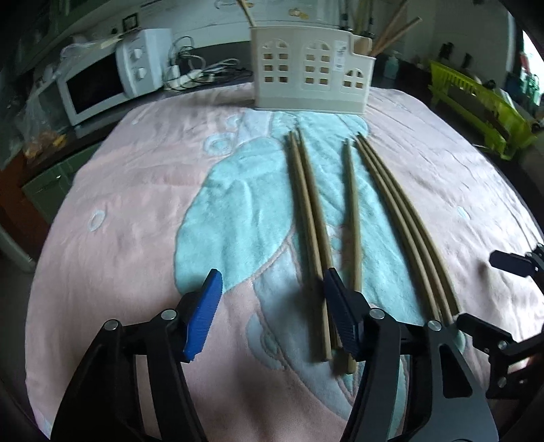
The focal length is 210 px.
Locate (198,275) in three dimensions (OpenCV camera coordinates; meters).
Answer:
(-0.051, 0.037, 0.132)

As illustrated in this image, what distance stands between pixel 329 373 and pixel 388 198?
0.501ft

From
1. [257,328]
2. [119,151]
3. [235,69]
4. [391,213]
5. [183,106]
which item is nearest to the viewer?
[257,328]

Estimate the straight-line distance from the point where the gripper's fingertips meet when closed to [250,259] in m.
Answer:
0.020

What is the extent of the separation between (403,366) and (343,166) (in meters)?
0.189

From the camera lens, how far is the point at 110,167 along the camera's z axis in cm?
22.1

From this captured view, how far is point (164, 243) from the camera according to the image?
5.79 inches

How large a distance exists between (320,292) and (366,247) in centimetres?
5.2

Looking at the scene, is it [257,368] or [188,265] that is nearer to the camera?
[257,368]

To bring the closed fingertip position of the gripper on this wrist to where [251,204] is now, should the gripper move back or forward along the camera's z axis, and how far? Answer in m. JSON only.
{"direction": "forward", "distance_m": 0.042}

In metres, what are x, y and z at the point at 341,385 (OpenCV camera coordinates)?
(0.038, 0.094, 0.087)

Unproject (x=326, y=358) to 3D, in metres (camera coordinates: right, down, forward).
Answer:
(0.030, 0.080, 0.099)

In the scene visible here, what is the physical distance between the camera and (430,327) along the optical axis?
0.058 meters

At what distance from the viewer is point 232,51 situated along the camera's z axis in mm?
719

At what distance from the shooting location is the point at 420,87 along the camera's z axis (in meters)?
0.638

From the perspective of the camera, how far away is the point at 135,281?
0.126 m

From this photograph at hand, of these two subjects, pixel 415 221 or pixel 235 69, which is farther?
pixel 235 69

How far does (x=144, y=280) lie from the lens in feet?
0.415

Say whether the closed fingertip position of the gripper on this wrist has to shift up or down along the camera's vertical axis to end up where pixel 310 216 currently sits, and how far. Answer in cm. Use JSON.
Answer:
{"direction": "up", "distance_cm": 3.7}

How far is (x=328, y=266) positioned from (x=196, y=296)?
0.087 metres

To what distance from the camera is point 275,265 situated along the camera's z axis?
0.456ft

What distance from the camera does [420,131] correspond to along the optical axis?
0.933 feet

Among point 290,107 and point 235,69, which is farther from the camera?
point 235,69

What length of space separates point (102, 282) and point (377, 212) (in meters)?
0.239

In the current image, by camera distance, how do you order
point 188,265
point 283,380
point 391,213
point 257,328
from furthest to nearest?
point 391,213, point 188,265, point 257,328, point 283,380

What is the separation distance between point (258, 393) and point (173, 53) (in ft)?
3.072

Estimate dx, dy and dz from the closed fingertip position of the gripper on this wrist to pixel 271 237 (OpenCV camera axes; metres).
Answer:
(-0.001, -0.022, 0.022)
